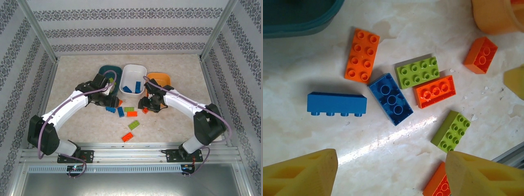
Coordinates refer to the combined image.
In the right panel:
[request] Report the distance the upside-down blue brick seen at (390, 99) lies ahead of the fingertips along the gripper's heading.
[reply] About 12.1 cm along the axis.
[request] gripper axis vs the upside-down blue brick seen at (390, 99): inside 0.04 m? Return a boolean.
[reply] true
